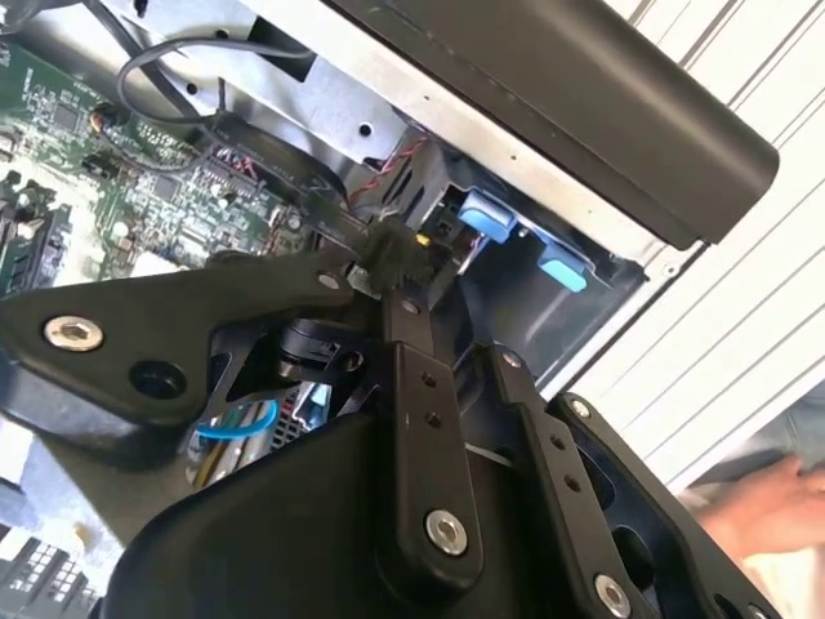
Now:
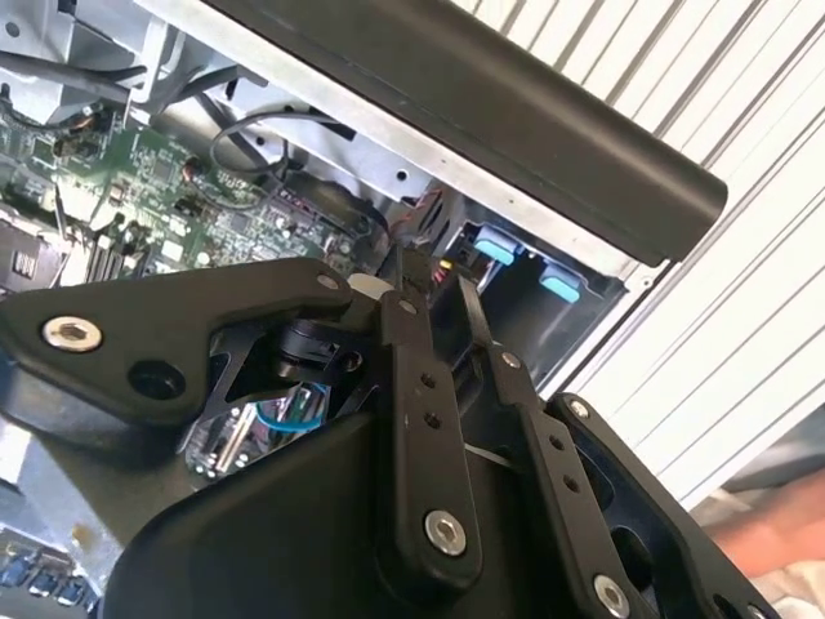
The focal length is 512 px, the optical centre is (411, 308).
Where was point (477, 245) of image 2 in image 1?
[462, 216]
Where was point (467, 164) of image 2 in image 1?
[459, 104]
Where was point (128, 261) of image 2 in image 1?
[23, 229]
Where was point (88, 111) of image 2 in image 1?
out of view
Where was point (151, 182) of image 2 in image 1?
[51, 132]
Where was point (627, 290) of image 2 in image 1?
[646, 278]
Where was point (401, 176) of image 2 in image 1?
[364, 130]
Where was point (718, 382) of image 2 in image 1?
[694, 379]
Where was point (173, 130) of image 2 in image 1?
[80, 69]
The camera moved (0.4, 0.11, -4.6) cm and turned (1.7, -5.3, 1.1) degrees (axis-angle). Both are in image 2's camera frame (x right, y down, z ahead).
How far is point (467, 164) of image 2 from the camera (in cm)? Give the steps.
Same point in image 1: (459, 104)
Lens distortion: small
With the camera's turn undone = (459, 104) rotated by (-1.7, 5.3, -1.1) degrees = (503, 118)
Shift in y = 118 - 164 = -46 px
Pixels from centre = 118 - 308 = -190 px
Depth = (focal length * move down - pixels from centre * move ahead) / shift = (512 * 0.11 - (-190) * (-4.6)) / (-46) = (56.32 - 874) / (-46) = -817.68 / (-46) = 17.8 cm
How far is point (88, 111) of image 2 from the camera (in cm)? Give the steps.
Same point in image 1: out of view, so can't triangulate
Depth ~ 31.8 cm
